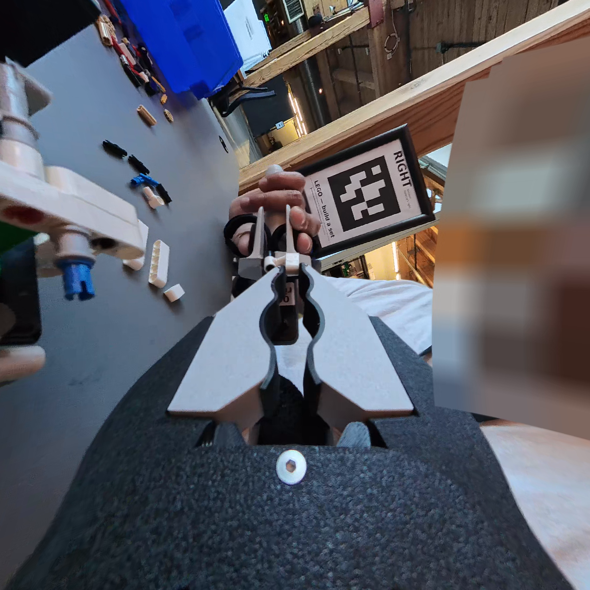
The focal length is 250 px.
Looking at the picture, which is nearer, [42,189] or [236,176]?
[42,189]

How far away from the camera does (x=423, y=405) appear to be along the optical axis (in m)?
0.065

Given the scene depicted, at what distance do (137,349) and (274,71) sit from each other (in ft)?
18.222

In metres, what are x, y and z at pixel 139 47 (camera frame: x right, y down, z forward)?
(-0.172, -0.273, 0.274)

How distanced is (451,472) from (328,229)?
652mm

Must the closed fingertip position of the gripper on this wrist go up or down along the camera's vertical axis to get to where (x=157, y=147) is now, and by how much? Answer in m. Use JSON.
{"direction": "up", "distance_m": 0.130}

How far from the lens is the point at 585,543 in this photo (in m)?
0.184

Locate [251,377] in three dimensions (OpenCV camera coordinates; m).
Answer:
(-0.013, 0.024, 0.072)

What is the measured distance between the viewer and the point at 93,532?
4.2cm

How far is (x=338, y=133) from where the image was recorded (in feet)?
2.445

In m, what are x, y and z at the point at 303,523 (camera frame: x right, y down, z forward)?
(0.001, 0.039, 0.043)

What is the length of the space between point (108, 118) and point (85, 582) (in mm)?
257

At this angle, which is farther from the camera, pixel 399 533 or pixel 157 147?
pixel 157 147

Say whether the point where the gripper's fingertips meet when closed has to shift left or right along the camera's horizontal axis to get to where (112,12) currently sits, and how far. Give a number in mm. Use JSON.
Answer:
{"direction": "left", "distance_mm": 186}

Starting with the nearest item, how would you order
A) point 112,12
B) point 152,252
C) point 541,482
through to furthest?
point 152,252 < point 541,482 < point 112,12

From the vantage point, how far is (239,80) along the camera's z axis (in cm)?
211.6

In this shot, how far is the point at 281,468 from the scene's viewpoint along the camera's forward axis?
5.0 cm

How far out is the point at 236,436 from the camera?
0.058m

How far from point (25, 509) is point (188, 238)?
0.199 m

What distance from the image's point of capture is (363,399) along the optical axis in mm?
67

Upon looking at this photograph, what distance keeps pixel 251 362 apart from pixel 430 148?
98.5 centimetres

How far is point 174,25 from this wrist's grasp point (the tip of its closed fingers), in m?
0.376

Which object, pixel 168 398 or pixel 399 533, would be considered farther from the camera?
pixel 168 398

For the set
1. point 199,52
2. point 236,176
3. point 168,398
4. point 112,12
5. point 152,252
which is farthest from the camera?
point 236,176

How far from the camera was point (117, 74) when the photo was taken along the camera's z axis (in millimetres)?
223

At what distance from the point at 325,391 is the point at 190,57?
443mm

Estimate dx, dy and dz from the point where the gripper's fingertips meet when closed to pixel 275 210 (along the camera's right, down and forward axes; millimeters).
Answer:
(-19, -67, 86)
